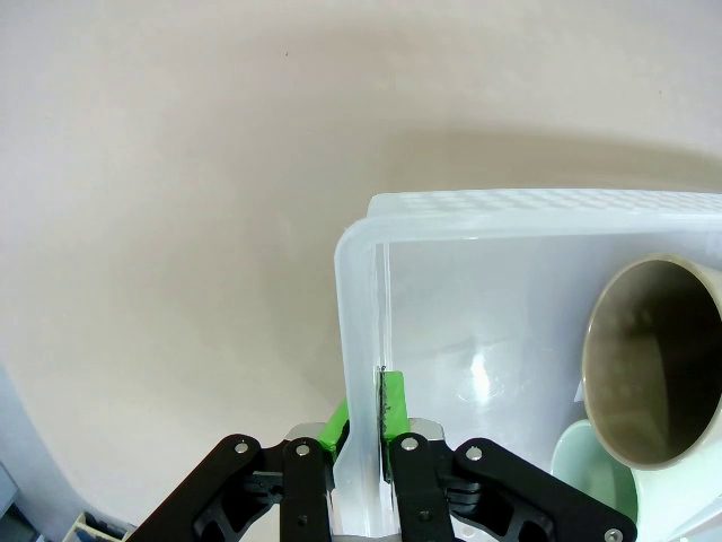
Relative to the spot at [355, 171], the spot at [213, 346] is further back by 51 millimeters.
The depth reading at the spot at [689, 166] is 157 millimeters.
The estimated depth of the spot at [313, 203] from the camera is 194 millimeters.
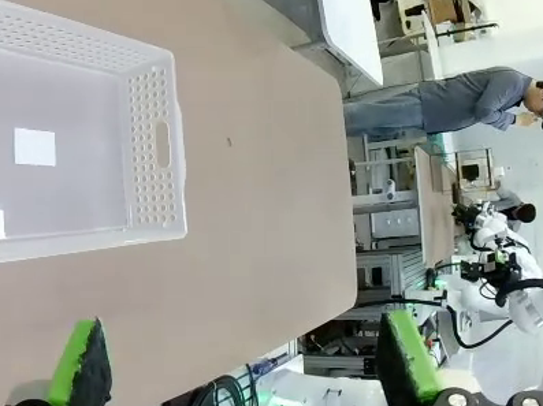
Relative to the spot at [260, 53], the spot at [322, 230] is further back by 173 millimeters.
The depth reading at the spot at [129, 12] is 574 millimeters.
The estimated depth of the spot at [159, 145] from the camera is 569 millimeters.
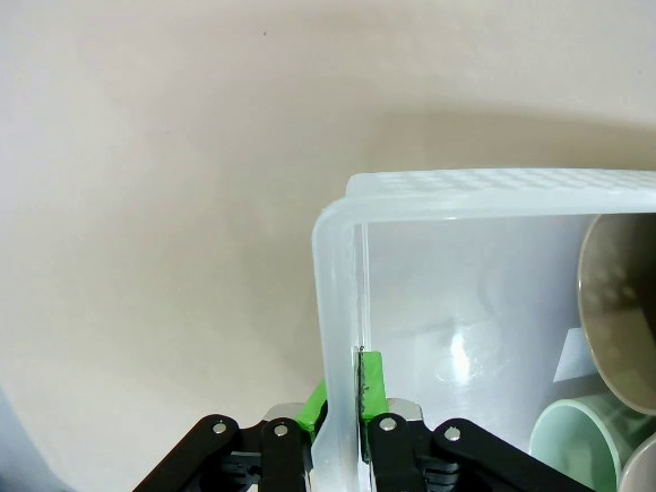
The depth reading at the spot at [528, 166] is 172 millimeters.
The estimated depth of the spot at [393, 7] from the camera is 156 millimeters.
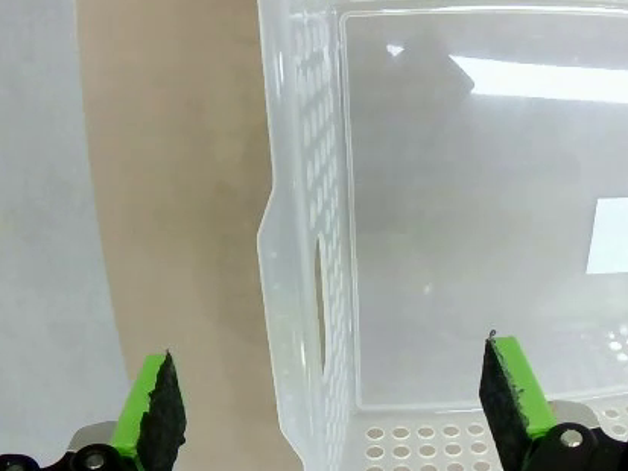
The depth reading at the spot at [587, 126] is 197 millimeters.
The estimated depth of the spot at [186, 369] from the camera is 265 millimeters.
